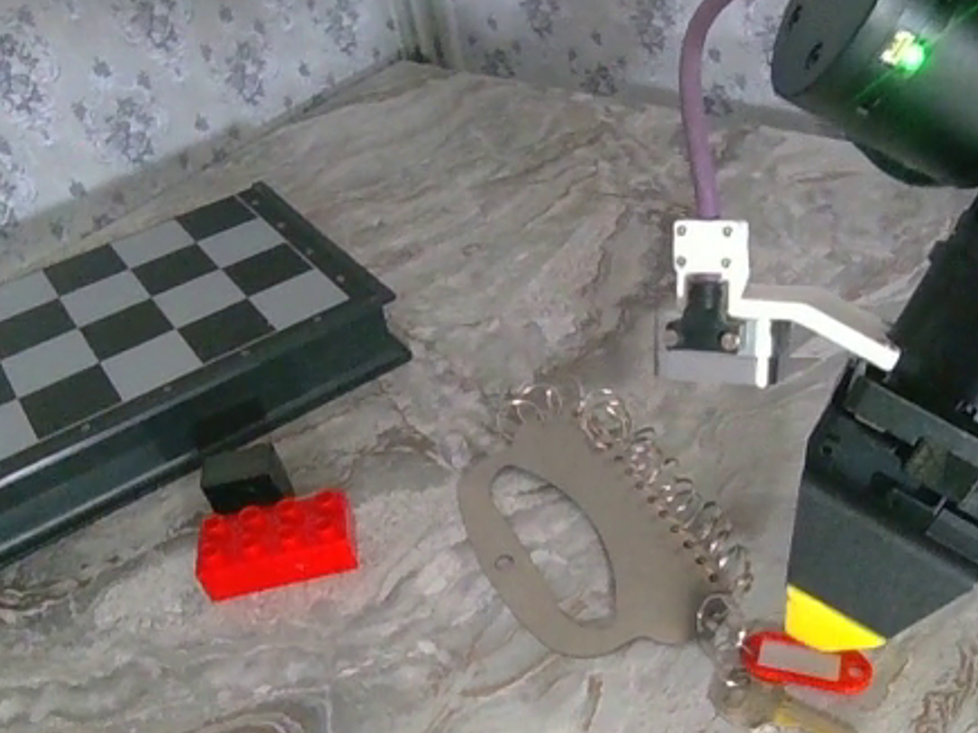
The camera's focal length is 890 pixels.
**Question:** If the photo were rotated 180 degrees, would the key seen at (752, 702) be to the left or right of the red block seen at (291, 543)?
**Answer:** Left.

**Question:** A person faces the camera. To push the key seen at (752, 702) toward the red block seen at (291, 543), which way should they slide it, their left or right?
**Answer:** Right.

